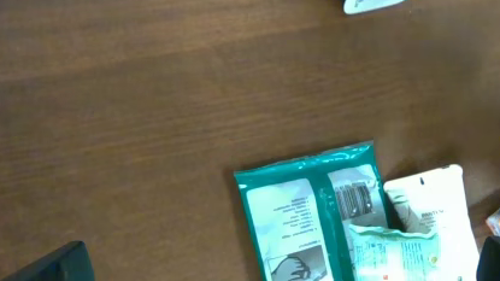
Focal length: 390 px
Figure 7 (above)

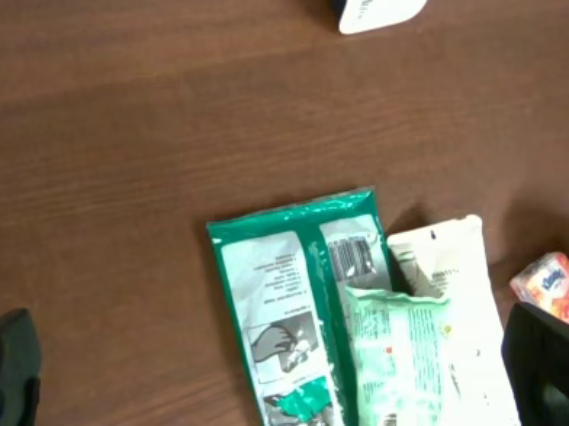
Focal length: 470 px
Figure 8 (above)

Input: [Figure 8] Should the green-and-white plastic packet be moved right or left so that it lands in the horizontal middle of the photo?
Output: left
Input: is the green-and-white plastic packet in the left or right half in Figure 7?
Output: right
